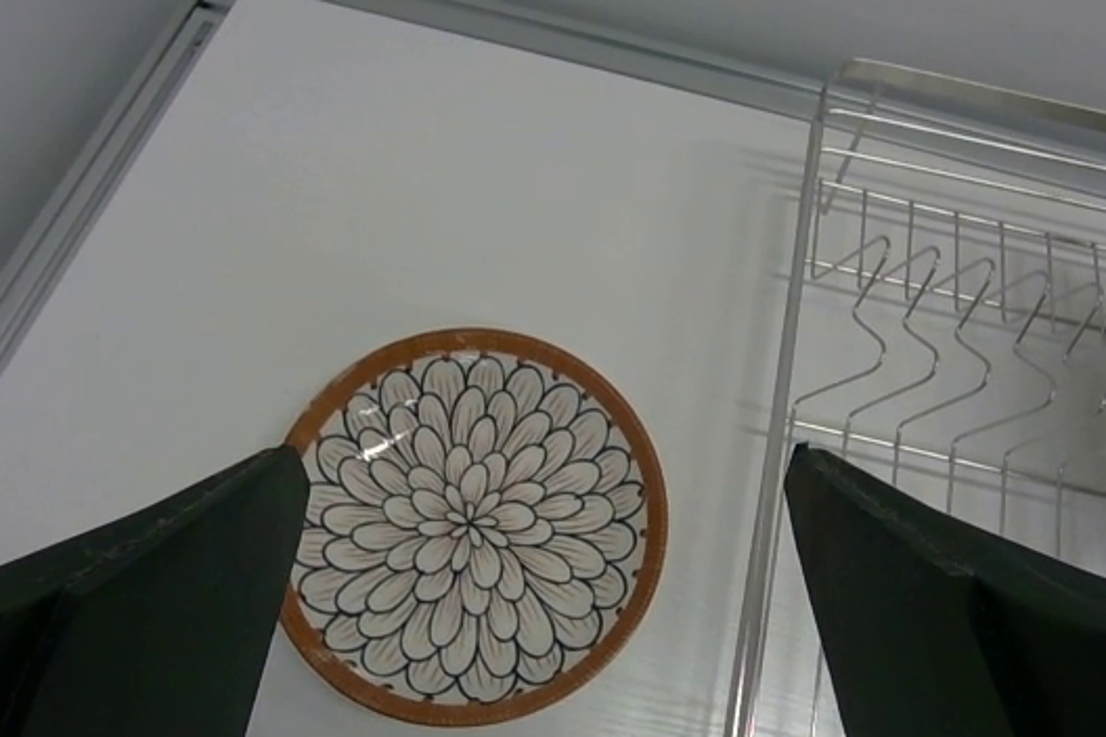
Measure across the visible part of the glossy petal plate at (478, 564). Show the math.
Real size: about 20.2 cm
Edge pixels: (470, 723), (480, 330)
Apparent size = sqrt((480 - 470)^2 + (723 - 330)^2) = 393 px
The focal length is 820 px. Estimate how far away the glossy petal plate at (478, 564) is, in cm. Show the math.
Depth = focal length * real size / apparent size = 820 * 20.2 / 393 = 42.1 cm
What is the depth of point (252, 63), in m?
0.580
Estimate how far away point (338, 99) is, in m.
0.570
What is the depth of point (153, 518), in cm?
10.8
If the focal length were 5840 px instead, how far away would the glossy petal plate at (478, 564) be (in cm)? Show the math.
Depth = focal length * real size / apparent size = 5840 * 20.2 / 393 = 300.2 cm
